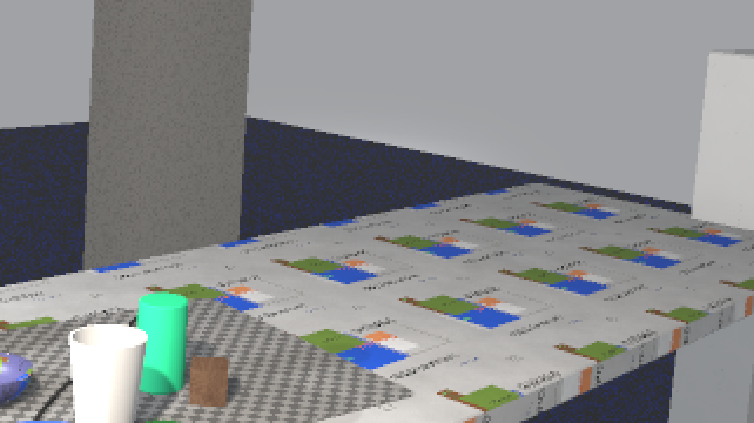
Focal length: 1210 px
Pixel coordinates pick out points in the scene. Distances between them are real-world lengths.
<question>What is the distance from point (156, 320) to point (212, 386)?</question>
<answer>roughly 7.3 cm</answer>
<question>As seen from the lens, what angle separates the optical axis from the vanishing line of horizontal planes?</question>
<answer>roughly 12 degrees</answer>
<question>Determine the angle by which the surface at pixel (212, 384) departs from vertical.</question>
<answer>roughly 0 degrees</answer>
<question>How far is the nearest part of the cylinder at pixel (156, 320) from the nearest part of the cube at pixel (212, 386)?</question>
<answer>roughly 0.8 cm</answer>
